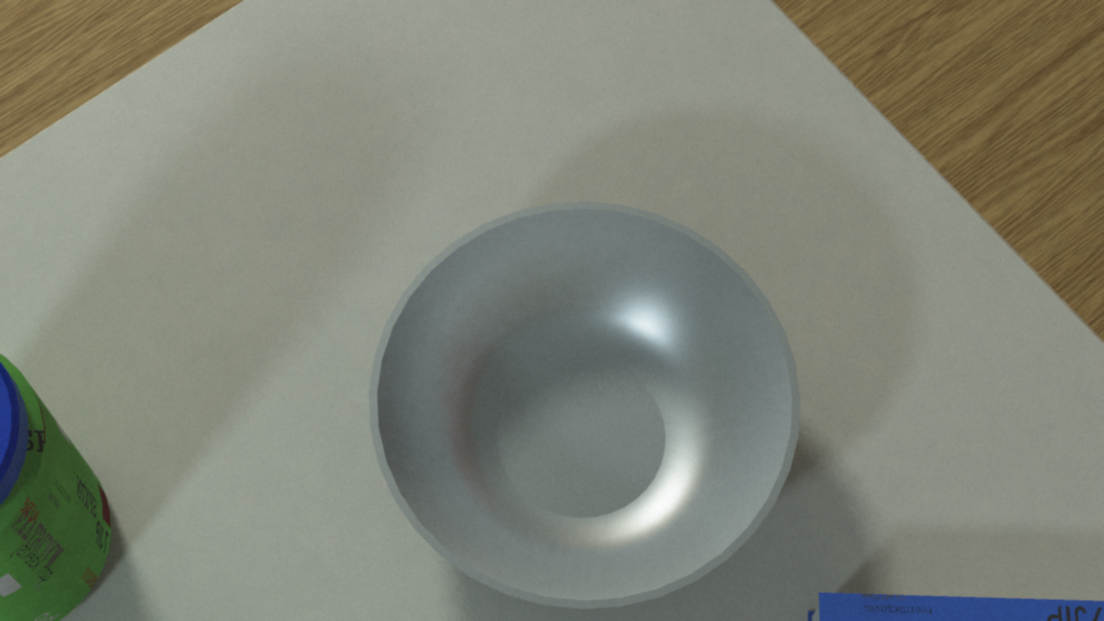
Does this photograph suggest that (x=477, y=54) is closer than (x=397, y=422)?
No

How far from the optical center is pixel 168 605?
68.9 centimetres

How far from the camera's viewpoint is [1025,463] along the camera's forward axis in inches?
28.07

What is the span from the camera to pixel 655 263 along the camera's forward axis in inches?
27.90

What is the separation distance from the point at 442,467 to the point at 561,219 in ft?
0.338

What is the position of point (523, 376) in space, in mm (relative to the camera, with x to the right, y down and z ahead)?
(-11, 26, 720)

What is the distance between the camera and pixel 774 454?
0.671 metres

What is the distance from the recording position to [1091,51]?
1520 millimetres

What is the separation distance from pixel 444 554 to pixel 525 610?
5.8cm

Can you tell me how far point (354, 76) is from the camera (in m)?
0.774

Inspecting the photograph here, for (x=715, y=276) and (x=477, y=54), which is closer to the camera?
(x=715, y=276)

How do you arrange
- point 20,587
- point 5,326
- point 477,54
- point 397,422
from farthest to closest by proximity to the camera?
1. point 477,54
2. point 5,326
3. point 397,422
4. point 20,587

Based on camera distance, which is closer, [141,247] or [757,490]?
[757,490]

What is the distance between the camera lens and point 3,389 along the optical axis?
0.583 meters

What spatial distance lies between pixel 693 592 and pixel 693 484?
4.0 centimetres

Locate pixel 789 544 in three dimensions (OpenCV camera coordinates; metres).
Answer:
(0.089, 0.088, 0.700)

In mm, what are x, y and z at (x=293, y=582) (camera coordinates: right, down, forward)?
(-96, 101, 693)

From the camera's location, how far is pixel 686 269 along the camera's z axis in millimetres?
704

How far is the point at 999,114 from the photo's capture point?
4.910 feet

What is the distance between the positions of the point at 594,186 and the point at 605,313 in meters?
0.061

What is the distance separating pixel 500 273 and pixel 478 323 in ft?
0.070

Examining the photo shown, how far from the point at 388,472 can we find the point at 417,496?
0.018 m

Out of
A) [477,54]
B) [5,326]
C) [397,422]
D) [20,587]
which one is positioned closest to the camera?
[20,587]
